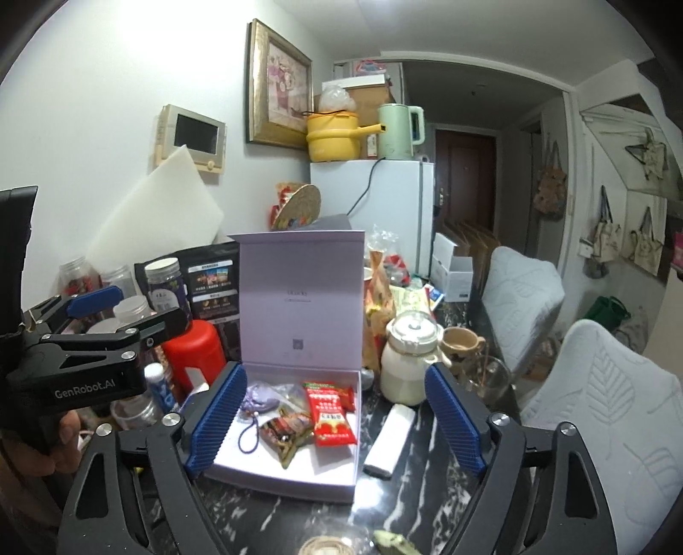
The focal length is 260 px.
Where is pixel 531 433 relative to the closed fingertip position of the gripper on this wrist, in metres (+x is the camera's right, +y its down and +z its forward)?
(0.074, 0.018, -0.060)

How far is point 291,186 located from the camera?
2.860ft

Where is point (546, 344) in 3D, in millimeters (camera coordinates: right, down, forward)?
(1443, 366, 1355)

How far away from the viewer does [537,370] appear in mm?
1282

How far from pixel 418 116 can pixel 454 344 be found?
891 mm

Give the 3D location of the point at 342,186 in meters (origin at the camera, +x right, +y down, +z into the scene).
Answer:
(0.025, -0.428, 1.013)

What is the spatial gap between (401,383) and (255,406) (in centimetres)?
24.7

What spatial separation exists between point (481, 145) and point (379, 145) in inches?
120.61

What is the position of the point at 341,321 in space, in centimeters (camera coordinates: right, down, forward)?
(1.0, 5.0, 44.1)

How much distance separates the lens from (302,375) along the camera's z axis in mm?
455

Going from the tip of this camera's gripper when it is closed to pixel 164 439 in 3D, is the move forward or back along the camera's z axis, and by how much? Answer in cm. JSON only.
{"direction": "back", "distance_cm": 6.2}

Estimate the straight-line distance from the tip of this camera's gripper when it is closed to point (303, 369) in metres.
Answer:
0.34

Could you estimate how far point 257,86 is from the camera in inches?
24.62

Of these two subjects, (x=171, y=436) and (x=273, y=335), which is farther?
(x=273, y=335)

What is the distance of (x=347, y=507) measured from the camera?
259 mm

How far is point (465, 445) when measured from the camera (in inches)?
3.13

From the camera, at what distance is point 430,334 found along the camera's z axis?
0.38 meters

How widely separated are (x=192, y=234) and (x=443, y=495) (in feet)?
2.33

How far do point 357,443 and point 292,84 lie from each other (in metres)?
1.18

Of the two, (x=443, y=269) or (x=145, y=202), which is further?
(x=443, y=269)

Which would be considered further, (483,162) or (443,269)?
(483,162)

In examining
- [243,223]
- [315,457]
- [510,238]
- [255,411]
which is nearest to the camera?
[315,457]

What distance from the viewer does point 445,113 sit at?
245.5 cm

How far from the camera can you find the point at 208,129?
1.746 feet

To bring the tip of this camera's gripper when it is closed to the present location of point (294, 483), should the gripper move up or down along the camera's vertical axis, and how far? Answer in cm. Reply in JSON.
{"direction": "down", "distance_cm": 19.5}

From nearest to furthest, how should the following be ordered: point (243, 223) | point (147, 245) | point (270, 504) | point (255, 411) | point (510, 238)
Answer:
point (270, 504) → point (255, 411) → point (147, 245) → point (243, 223) → point (510, 238)
